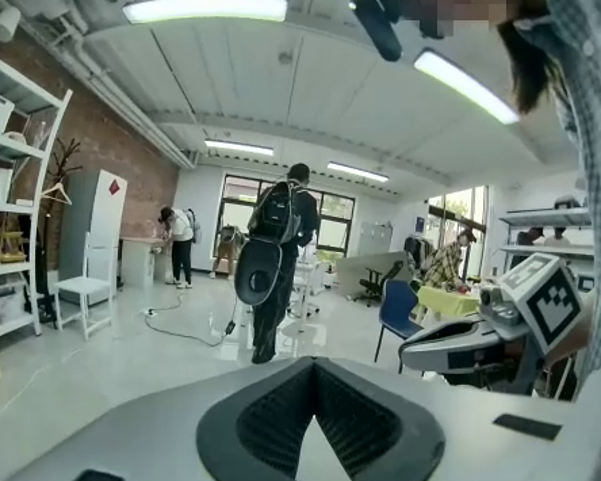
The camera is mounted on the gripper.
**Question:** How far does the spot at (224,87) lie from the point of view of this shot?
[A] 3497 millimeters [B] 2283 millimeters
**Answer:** [B]

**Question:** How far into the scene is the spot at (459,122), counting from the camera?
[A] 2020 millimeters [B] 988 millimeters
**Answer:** [A]

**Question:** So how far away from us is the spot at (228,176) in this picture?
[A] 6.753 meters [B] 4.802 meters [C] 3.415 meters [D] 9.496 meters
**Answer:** [B]

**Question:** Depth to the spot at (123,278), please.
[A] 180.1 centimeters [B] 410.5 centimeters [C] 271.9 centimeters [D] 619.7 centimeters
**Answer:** [C]

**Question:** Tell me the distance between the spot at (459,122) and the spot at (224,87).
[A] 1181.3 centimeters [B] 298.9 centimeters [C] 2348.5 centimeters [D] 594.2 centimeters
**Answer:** [B]

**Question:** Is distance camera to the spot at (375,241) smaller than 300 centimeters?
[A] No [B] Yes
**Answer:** [A]

